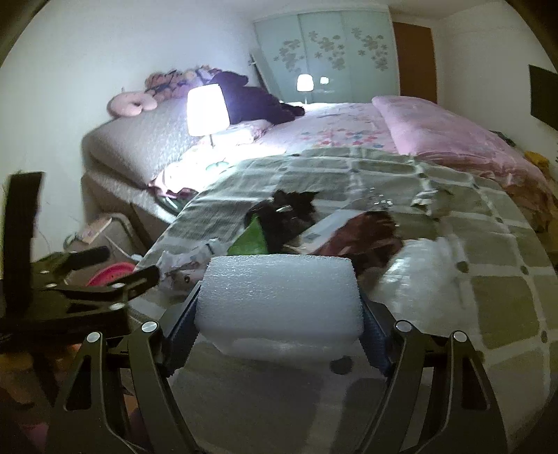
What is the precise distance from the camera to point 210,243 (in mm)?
201

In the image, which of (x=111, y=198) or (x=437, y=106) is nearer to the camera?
(x=111, y=198)

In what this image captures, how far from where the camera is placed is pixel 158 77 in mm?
1100

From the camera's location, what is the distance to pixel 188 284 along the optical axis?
177 millimetres

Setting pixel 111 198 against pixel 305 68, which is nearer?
pixel 111 198

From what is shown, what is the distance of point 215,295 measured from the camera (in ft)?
0.31

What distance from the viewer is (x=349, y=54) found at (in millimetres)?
2388

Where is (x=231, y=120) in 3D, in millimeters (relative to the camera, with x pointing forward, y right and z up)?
(1337, -315, 755)

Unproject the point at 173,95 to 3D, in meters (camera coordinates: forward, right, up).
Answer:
(1.215, -0.757, 0.979)

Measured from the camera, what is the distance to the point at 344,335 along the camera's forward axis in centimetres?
8.0

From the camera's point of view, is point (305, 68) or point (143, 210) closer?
point (143, 210)

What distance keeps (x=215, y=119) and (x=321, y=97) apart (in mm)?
3033

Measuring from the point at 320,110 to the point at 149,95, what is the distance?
1.40 meters

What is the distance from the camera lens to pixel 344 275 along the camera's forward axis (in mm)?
101

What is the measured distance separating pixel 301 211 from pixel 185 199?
2.373 ft

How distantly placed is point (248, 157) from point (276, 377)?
89.3cm

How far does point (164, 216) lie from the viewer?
32.65 inches
